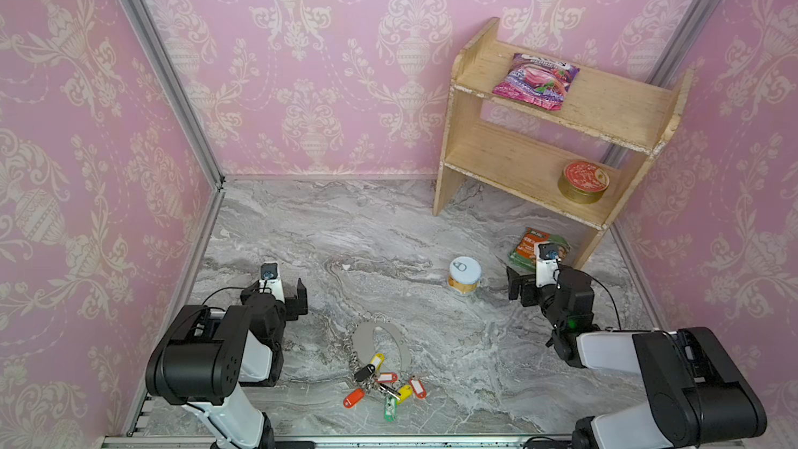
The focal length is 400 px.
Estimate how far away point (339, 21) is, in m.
0.91
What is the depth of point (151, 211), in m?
0.95
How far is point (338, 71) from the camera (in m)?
1.00
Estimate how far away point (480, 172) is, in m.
0.95
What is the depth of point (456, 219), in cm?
113.7
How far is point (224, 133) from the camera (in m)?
1.15
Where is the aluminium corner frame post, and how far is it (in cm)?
(138, 7), 85.7 cm
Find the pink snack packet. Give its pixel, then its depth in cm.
(543, 83), 75.8 cm
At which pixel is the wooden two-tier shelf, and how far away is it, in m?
(583, 187), 0.866 m
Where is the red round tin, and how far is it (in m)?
(580, 182), 0.876 m
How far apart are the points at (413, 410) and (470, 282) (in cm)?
30.7
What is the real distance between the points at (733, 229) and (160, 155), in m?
1.27
